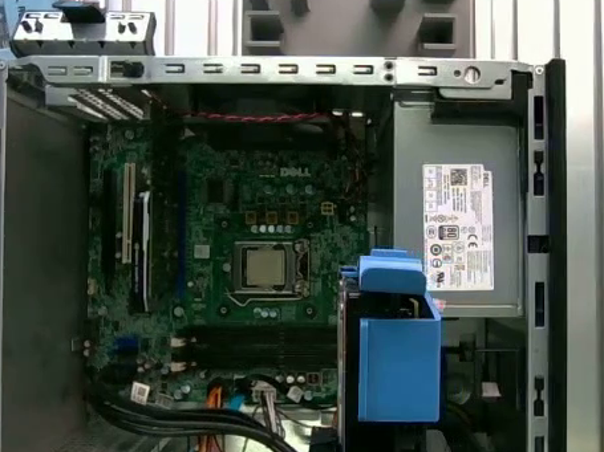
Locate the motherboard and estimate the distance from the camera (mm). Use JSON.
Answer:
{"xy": [227, 220], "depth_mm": 465}

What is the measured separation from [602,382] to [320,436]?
0.423 m

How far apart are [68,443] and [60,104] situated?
0.845ft

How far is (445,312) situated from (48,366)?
304mm

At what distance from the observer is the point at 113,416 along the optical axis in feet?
1.309

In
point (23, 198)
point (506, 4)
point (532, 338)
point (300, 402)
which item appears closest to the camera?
point (532, 338)

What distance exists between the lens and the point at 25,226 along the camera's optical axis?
0.386 metres

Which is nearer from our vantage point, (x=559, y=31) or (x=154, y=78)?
(x=154, y=78)

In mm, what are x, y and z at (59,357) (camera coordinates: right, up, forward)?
(-192, -105, 430)

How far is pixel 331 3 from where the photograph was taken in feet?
1.578

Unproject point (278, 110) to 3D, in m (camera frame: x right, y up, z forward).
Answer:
(-0.014, 0.070, 0.325)

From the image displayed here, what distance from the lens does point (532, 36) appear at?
0.476m

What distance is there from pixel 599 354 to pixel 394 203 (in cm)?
29.0

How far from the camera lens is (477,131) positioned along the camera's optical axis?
0.317 m

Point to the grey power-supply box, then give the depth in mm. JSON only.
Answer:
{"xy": [454, 145], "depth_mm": 317}

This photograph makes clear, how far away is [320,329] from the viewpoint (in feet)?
1.485

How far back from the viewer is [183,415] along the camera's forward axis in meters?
0.391

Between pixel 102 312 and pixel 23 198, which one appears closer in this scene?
pixel 23 198

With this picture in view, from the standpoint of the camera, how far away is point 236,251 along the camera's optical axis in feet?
1.508
